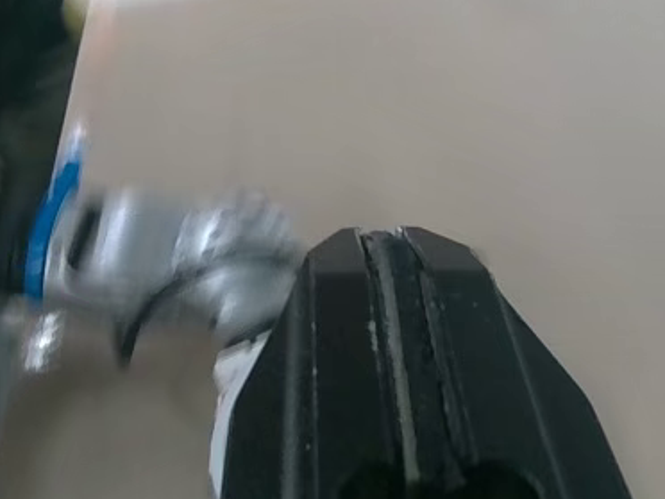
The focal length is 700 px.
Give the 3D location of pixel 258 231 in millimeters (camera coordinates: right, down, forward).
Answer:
(-32, -8, 308)

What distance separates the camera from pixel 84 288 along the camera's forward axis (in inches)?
12.02

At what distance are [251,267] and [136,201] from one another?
6.7 centimetres

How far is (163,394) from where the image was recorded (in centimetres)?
32.7

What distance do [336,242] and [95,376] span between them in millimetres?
284

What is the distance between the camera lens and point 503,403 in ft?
0.21

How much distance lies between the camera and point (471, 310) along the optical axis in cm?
7.1

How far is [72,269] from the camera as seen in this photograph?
0.997 feet

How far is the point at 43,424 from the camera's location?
1.052 feet

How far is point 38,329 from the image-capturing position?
36.0 centimetres

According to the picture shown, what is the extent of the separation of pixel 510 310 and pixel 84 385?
29.7 cm

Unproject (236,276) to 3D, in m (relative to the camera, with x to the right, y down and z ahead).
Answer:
(-0.040, 0.011, 0.293)

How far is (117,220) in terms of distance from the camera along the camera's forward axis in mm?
311

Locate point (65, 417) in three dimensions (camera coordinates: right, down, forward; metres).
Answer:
(-0.120, 0.075, 0.322)

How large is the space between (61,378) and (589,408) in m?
0.31

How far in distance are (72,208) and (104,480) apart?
0.380 feet

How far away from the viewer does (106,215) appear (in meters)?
0.31
